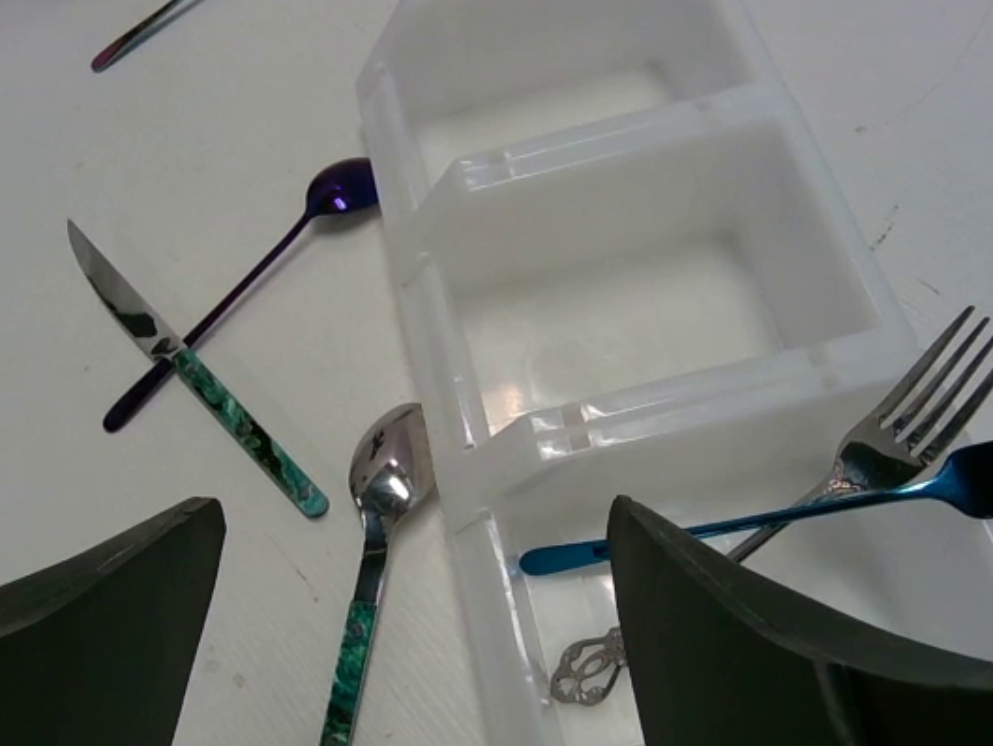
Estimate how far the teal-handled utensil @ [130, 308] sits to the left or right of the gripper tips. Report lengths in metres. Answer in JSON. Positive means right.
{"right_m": -0.17}

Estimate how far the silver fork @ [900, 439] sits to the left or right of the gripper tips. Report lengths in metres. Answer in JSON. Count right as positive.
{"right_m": 0.16}

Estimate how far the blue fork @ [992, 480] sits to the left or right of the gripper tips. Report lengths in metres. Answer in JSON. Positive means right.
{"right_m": 0.18}

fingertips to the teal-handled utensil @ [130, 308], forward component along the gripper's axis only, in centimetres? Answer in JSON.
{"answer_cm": 23}

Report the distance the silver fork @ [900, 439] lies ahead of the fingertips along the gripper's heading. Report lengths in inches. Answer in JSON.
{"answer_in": 3}

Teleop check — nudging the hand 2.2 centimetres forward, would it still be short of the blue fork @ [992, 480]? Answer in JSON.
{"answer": true}

